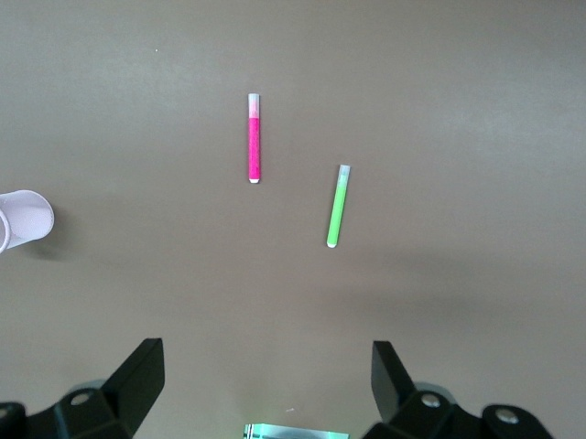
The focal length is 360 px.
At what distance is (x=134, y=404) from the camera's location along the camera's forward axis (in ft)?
0.400

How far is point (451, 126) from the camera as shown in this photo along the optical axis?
21.23 inches

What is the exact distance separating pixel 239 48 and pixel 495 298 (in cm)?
57.6

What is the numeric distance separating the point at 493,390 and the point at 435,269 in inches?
10.22

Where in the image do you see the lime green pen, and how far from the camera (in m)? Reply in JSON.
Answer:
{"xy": [338, 206], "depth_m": 0.555}

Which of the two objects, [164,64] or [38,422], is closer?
[38,422]

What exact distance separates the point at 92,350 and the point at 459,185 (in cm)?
68.2

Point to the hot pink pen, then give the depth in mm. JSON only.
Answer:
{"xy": [255, 139], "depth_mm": 536}

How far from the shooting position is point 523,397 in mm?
632

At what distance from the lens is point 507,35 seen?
0.513m

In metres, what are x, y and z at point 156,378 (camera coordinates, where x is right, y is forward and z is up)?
(-0.057, 0.144, -0.064)

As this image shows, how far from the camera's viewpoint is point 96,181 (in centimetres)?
55.9

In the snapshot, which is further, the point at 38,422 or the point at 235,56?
the point at 235,56

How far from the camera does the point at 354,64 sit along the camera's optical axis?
0.522 metres

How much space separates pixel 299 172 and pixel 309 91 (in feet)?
0.402

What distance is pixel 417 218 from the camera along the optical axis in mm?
568

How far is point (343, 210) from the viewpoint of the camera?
0.566 meters

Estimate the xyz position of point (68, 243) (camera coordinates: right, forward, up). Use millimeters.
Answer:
(-375, 580, -38)

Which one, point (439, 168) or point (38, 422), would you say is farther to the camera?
point (439, 168)
